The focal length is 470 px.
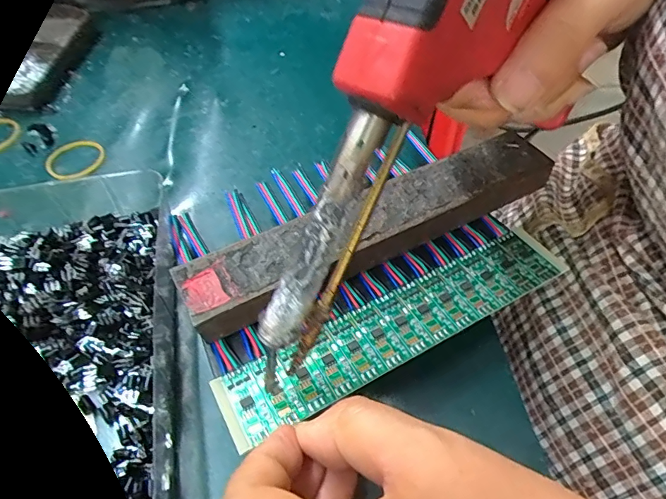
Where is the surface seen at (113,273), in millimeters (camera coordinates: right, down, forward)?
(-107, 12, 228)

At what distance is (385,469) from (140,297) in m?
0.144

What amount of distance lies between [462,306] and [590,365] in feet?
0.228

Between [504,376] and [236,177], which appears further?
[236,177]

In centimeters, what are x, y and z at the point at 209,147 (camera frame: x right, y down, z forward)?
(-7.8, -6.5, 29.7)

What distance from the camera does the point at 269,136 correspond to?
0.998 feet

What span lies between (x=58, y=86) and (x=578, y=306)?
0.364m

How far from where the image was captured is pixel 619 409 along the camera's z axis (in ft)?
0.660

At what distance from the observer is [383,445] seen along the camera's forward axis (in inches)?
5.33

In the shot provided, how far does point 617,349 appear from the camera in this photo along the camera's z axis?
20.3cm

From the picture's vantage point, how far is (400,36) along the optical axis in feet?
0.433

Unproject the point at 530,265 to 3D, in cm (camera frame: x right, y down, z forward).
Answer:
(9.3, 0.7, 22.1)

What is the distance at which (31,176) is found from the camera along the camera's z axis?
0.279 meters

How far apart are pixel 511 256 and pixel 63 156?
26.7 centimetres

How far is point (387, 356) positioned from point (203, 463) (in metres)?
0.084

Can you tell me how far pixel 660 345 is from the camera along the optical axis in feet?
0.631

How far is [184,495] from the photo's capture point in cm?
18.0

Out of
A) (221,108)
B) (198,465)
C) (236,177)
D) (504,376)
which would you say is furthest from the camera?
(221,108)

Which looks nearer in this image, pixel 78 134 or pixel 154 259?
pixel 154 259

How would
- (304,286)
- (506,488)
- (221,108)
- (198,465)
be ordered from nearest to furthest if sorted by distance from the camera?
(506,488) < (304,286) < (198,465) < (221,108)

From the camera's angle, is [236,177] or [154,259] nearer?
[154,259]

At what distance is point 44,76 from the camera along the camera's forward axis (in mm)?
336

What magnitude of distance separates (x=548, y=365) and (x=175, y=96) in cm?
28.8
